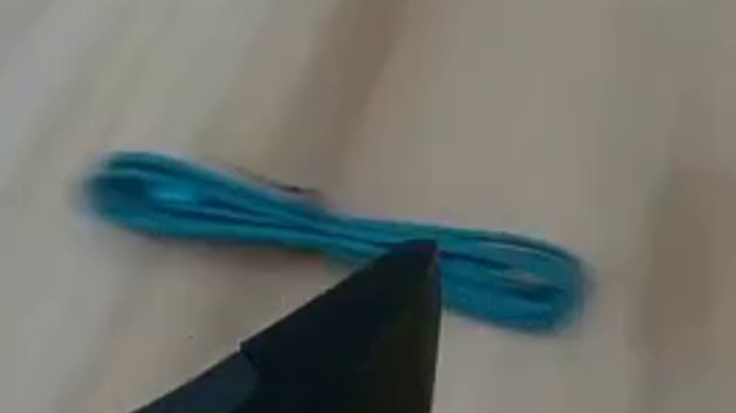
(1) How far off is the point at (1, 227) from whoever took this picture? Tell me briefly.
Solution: The point at (1, 227) has a depth from the camera of 32.9 cm.
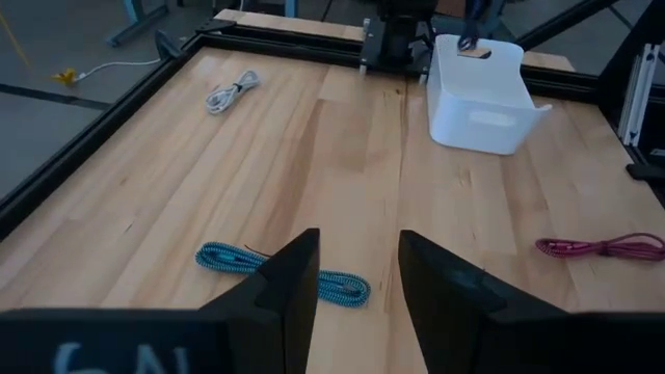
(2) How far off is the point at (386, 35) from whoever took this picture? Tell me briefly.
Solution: The point at (386, 35) has a depth from the camera of 57.9 cm.
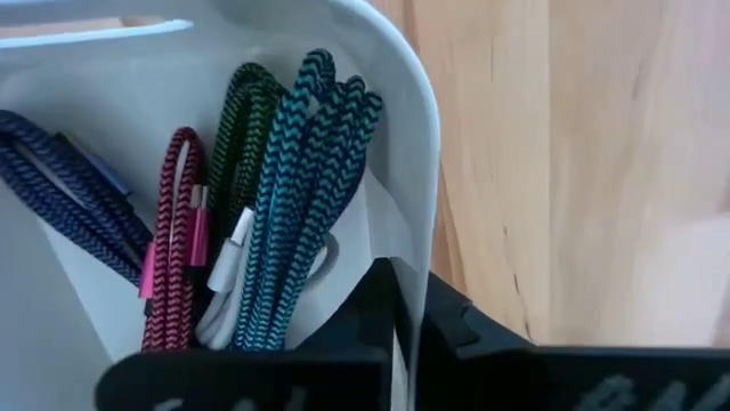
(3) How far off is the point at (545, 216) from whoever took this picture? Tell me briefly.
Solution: The point at (545, 216) has a depth from the camera of 16.1 cm.
